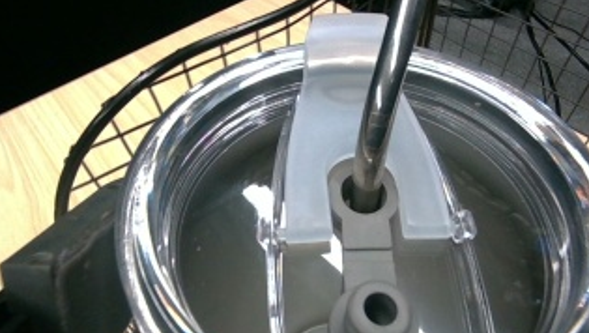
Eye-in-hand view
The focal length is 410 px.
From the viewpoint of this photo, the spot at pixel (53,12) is 87.8 cm away.
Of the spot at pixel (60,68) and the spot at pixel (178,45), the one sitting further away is the spot at pixel (60,68).
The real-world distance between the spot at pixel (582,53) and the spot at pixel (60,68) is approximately 152.4 cm.
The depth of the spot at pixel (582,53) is 127.3 cm.
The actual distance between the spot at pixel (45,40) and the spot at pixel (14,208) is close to 75.3 cm.
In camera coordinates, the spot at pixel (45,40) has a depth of 89.7 cm.
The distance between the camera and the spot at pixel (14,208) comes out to 29.5 cm.
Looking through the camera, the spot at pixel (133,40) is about 104.3 cm away.
